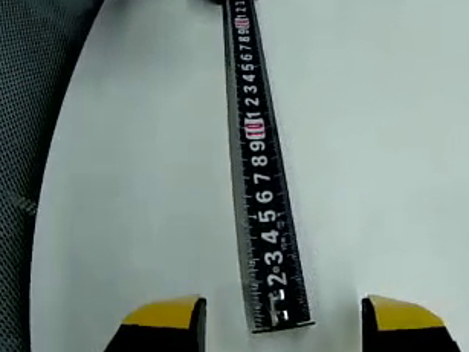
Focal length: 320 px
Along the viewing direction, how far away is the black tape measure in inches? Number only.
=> 4.9
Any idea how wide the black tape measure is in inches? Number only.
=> 1.0
